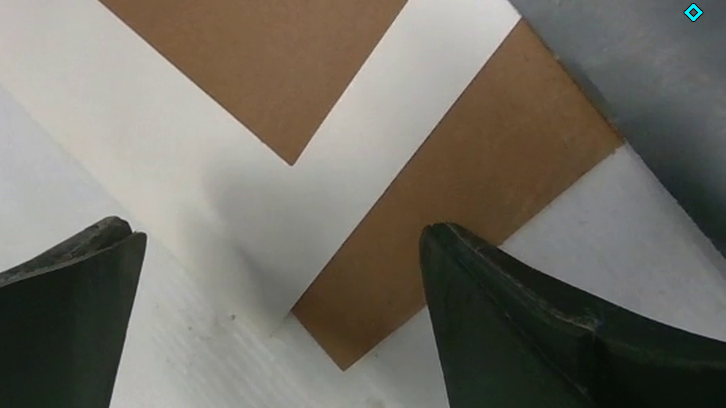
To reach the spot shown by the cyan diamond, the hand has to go right.
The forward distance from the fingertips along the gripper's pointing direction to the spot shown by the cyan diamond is 2.0 cm.
